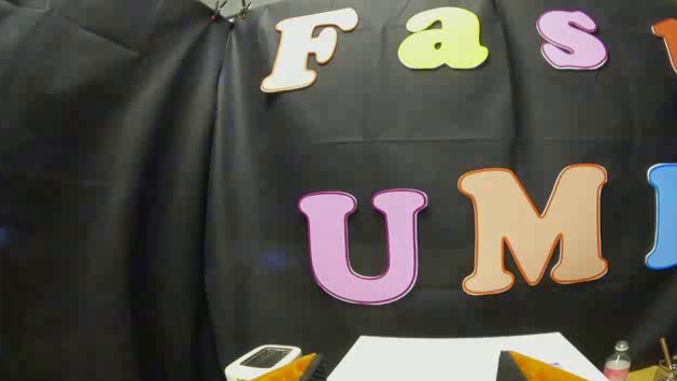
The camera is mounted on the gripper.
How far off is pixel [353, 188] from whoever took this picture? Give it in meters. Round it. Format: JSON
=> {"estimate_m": 0.83}
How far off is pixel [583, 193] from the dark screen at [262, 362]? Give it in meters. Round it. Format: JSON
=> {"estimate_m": 0.85}
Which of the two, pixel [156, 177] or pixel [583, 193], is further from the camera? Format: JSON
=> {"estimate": "pixel [156, 177]"}
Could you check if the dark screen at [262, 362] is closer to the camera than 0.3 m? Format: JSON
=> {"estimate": false}
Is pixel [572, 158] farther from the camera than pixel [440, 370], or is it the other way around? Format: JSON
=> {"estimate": "pixel [572, 158]"}
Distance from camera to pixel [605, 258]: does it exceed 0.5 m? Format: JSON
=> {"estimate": true}
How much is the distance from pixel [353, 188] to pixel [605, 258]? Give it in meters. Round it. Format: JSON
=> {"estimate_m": 0.64}
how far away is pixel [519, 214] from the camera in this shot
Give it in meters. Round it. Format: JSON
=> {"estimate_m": 0.67}
